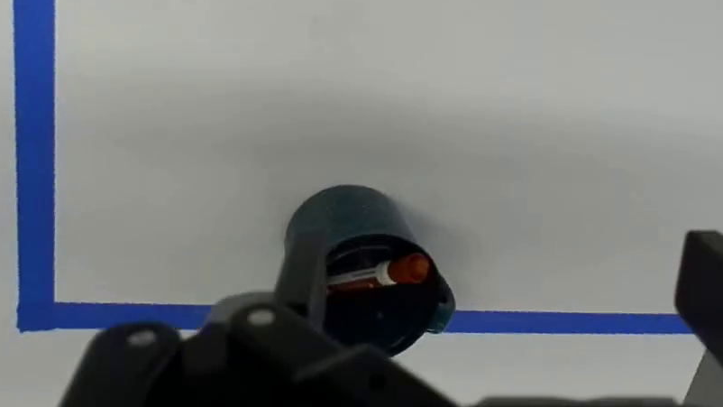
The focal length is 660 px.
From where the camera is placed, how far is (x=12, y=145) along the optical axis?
446 mm

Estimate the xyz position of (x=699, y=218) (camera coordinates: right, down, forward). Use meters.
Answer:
(0.303, 0.014, 0.590)

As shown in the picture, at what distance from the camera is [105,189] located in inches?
18.54

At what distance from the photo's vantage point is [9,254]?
1.575 ft

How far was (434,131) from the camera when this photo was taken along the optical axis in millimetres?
502

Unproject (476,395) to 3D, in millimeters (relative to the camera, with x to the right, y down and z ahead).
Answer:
(110, 183, 636)

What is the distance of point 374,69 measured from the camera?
1.547ft

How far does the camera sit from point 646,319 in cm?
63.5

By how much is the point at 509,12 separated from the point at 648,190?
21.2 centimetres

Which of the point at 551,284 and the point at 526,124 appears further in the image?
the point at 551,284

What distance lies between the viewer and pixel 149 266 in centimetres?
50.6

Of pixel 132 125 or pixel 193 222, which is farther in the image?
pixel 193 222

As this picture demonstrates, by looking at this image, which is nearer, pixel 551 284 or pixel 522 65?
pixel 522 65

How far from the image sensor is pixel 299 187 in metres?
0.501

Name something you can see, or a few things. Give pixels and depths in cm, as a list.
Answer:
- mug (346,212): 46.6 cm

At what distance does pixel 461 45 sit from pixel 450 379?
0.313m

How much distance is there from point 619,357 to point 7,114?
0.570 meters
